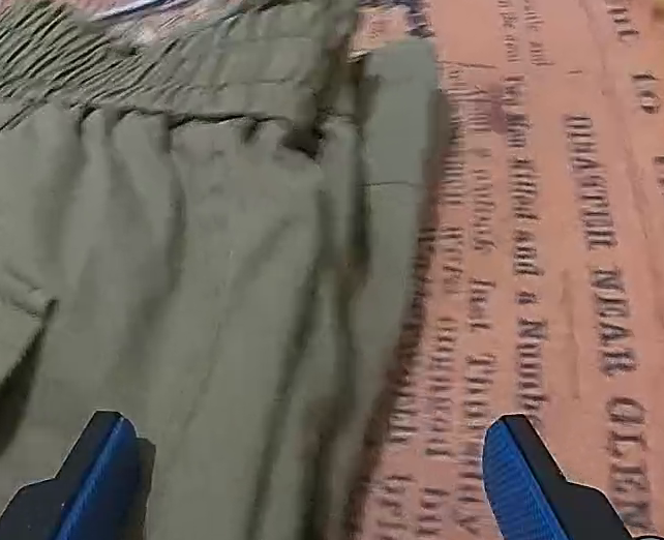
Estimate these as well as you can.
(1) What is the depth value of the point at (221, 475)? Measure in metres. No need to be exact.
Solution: 0.11
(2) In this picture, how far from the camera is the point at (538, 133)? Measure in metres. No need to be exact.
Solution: 0.21
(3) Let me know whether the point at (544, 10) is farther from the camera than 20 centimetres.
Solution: Yes.
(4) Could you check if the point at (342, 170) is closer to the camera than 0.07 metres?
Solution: No.
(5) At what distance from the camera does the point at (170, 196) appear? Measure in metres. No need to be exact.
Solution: 0.15
